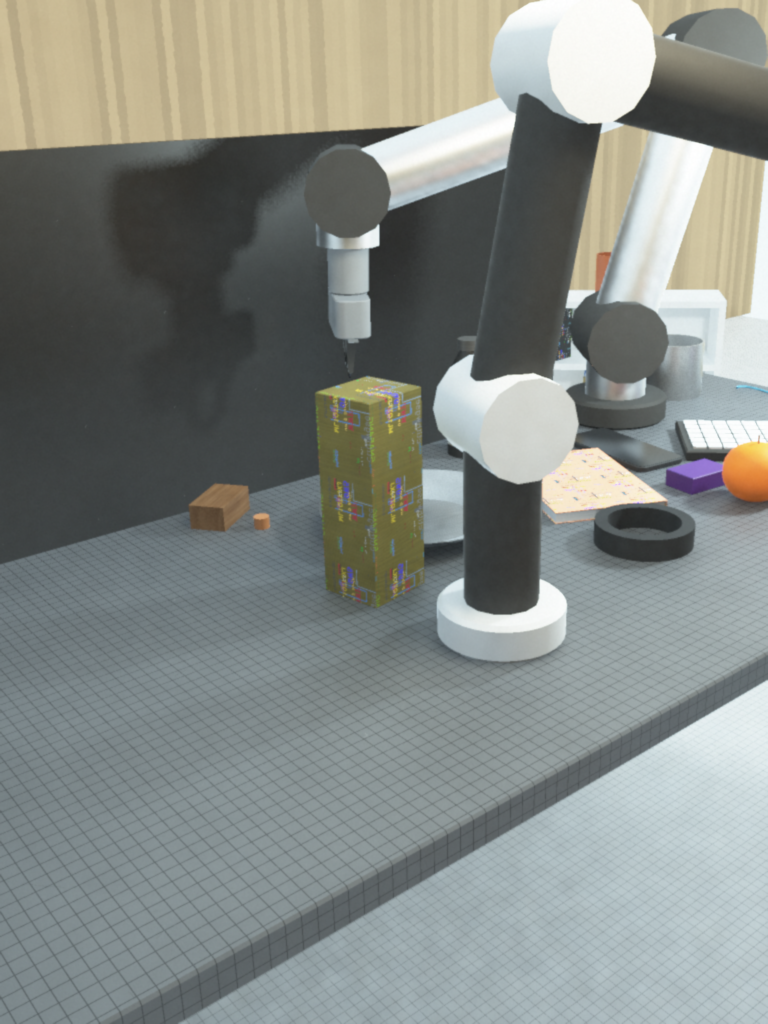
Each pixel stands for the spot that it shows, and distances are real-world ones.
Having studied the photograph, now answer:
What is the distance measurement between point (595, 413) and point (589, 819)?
94.6cm

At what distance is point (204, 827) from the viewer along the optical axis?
2.313 ft

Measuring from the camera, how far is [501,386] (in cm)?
81.4

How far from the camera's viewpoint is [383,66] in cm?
441.2

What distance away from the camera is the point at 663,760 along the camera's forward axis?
7.330 ft

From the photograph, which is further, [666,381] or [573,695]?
[666,381]

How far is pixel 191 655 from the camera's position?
0.921 metres

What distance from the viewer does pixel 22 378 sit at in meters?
1.395

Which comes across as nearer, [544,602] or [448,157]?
[544,602]

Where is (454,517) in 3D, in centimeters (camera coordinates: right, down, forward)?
(7.8, 0.6, 118.4)

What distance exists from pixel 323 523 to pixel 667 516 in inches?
14.90

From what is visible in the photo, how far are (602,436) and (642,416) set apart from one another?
3.25 inches

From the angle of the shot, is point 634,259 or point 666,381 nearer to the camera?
point 634,259

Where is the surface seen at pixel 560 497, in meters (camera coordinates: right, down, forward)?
(0.199, -0.016, 1.206)

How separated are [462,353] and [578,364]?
1.454 m

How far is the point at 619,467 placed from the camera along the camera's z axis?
1.293 metres

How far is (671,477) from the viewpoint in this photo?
125.7 centimetres
